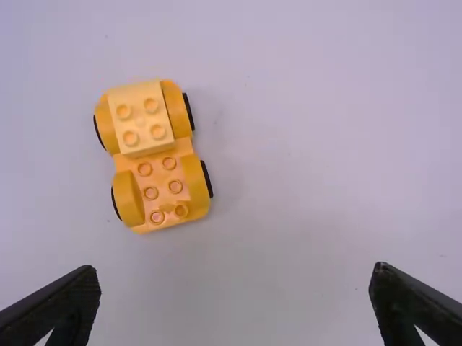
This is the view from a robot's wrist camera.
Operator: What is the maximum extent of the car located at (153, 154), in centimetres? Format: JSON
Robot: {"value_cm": 9.1}
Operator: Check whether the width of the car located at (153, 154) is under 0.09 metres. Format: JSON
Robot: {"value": true}
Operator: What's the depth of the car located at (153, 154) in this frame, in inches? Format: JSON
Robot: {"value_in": 7.1}
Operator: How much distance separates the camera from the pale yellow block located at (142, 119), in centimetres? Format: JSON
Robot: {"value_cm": 16.5}
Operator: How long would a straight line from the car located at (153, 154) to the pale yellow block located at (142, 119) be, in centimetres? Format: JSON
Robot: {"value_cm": 2.6}
